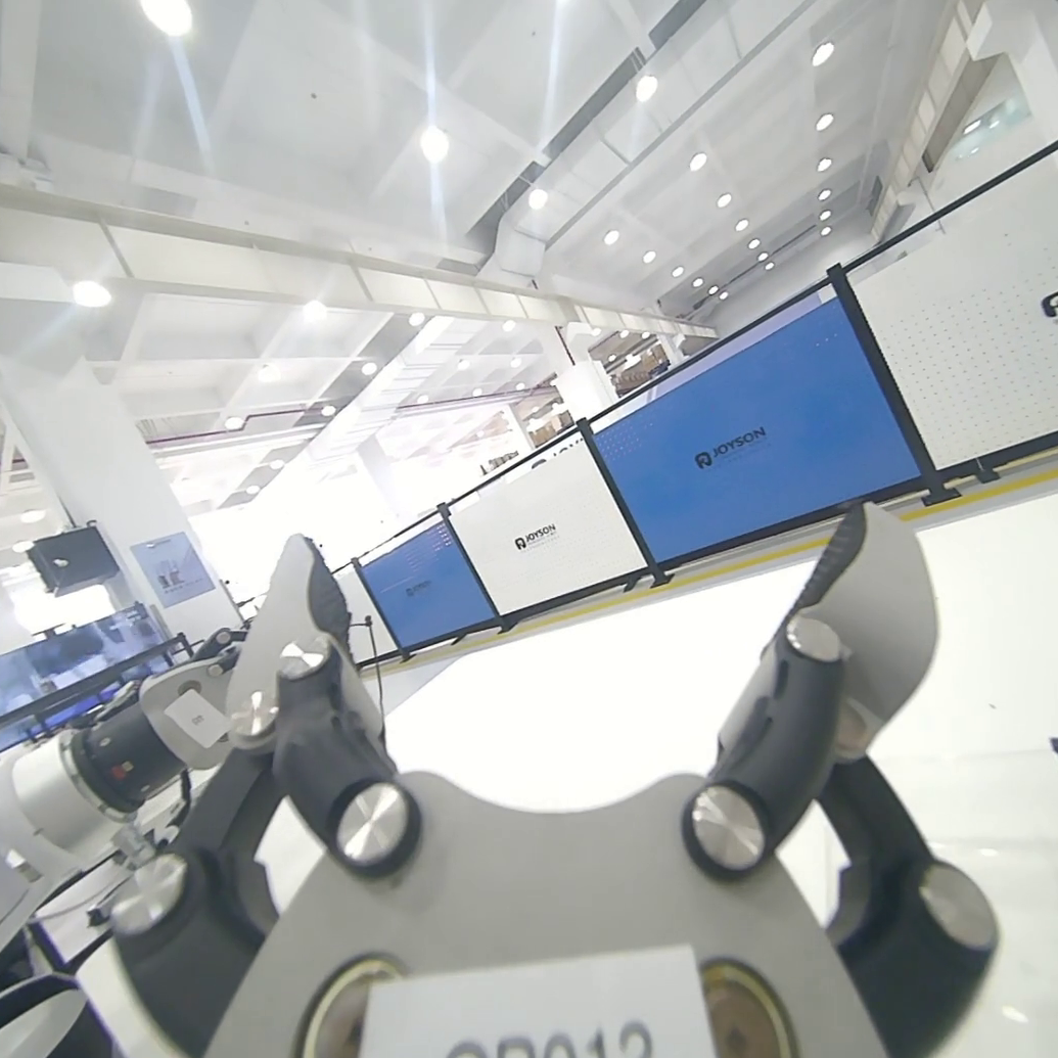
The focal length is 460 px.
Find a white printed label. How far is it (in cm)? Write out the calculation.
Position in the image: (629, 1013)
Opposite edges: (367, 1010), (704, 1010)
Apparent span = 704 - 367 = 337 px
True span ≈ 3.3 cm
Distance = focal length · true span / apparent span = 460 · 3.3 / 337 = 4.5 cm
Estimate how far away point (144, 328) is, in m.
3.281
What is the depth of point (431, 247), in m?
4.148
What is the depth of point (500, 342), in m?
5.447
